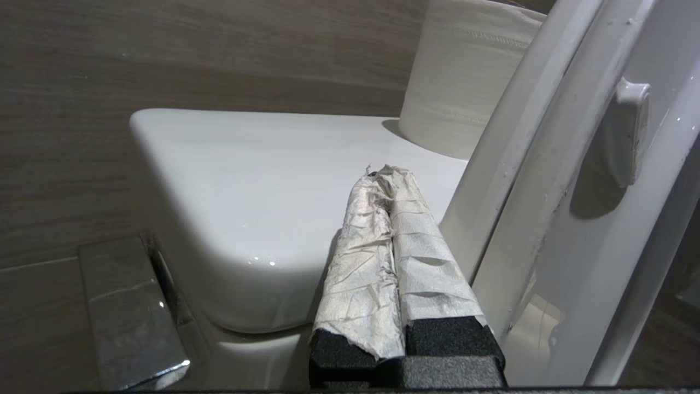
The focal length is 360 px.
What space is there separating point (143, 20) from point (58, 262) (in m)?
0.247

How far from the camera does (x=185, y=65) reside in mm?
323

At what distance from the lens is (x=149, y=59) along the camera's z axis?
0.301 m

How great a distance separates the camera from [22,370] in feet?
1.209

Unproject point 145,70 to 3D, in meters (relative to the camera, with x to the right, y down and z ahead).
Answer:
(-0.180, -0.115, 0.303)

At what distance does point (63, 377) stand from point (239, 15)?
451mm

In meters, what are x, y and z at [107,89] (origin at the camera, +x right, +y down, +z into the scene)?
(-0.205, -0.095, 0.293)

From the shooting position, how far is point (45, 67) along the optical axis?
0.259 m

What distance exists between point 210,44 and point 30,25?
128 millimetres

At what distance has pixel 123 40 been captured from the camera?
0.928 feet

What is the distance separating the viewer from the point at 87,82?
0.282 metres

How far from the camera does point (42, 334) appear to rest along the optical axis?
0.366 m

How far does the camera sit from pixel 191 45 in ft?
1.046

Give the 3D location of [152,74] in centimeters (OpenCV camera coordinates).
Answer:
(-17.6, -11.4, 30.9)

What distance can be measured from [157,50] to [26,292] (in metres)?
0.266

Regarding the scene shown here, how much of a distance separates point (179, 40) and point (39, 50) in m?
0.099

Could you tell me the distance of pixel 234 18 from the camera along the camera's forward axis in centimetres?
33.4
